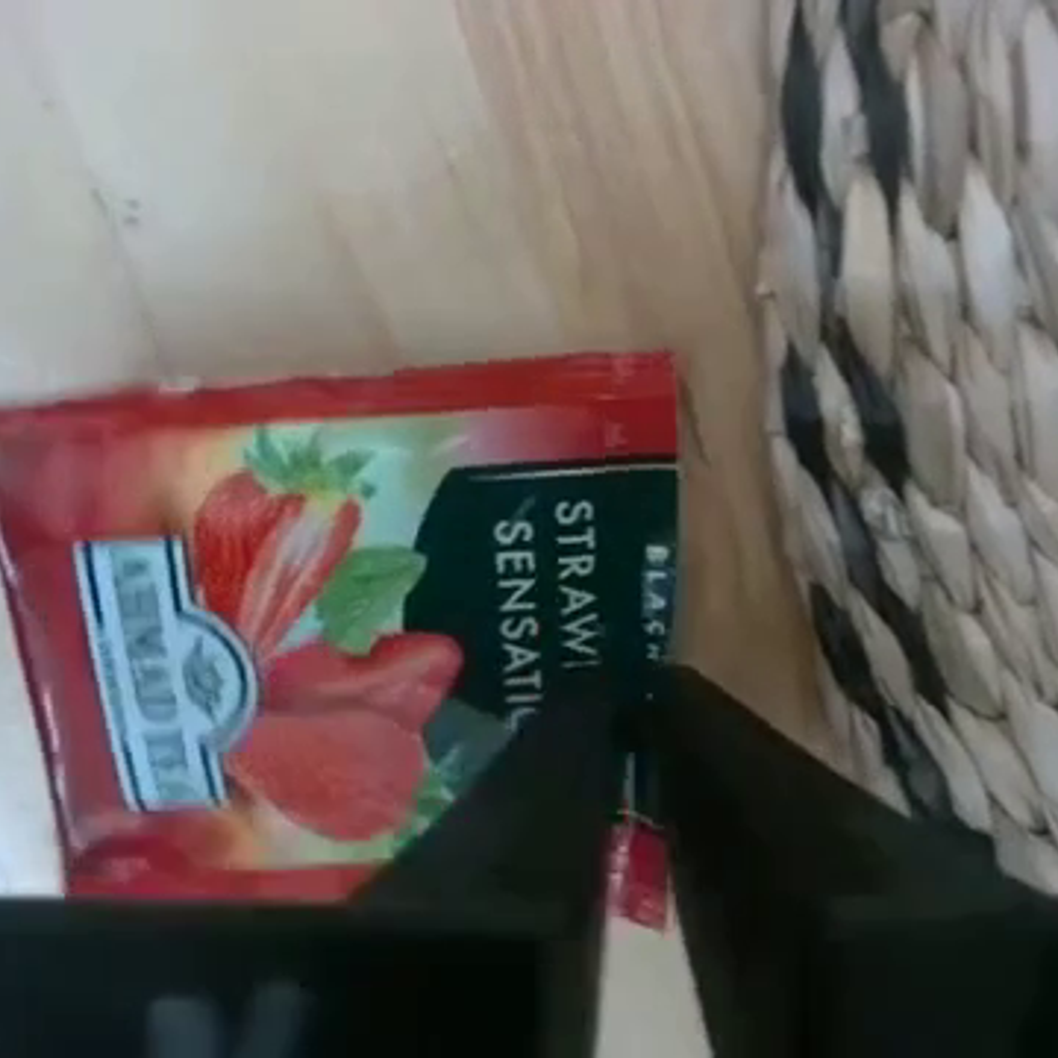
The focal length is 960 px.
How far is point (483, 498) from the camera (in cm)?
8.4
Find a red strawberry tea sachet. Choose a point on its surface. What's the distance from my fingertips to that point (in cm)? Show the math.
Where the fingertips would meet: pixel (629, 696), depth ~ 10.9 cm
Red strawberry tea sachet: pixel (321, 559), depth ~ 8.7 cm
Forward = object depth - fingertip depth = 8.7 - 10.9 = -2.2 cm
Right of the fingertips ~ -3.0 cm
Down from the fingertips ~ -1.6 cm
Straight-line distance = sqrt(forward**2 + right**2 + down**2) = sqrt((-2.2)**2 + (-3.0)**2 + (-1.6)**2) = 4.0 cm
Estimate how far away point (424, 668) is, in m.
0.090
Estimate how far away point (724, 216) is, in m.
0.073
